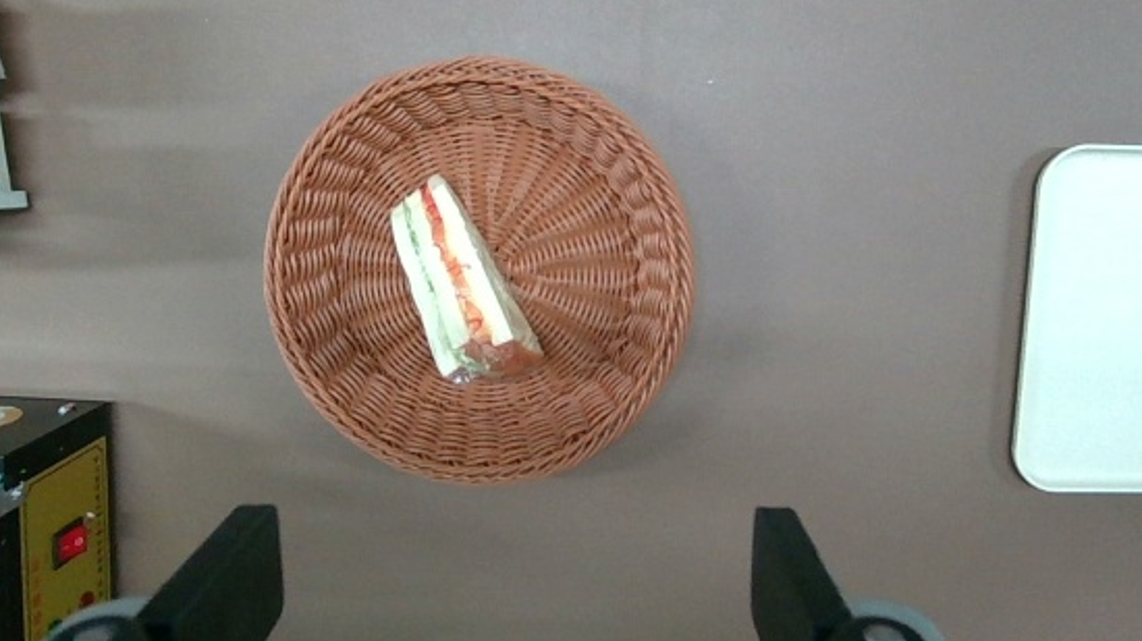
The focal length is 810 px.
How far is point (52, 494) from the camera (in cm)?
53.5
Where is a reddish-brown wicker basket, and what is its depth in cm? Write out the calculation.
Position in the image: (599, 169)
Endpoints: (264, 270), (692, 270)
Span in the image = 692 - 264 = 428 px
Physical span ≈ 29.1 cm
Depth = focal length × physical span / span in the image = 810 × 29.1 / 428 = 55.1 cm
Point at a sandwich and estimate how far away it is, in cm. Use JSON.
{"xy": [459, 281], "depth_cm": 50.7}
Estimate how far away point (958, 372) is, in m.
0.61
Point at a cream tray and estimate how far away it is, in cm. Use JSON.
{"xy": [1138, 316], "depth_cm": 60.2}
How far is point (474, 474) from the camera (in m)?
0.56
